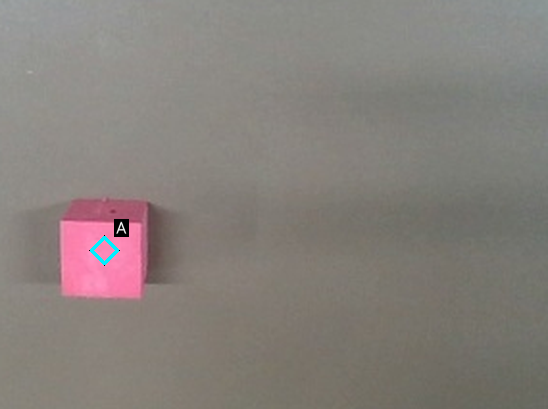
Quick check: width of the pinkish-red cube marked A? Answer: 6.5 centimeters
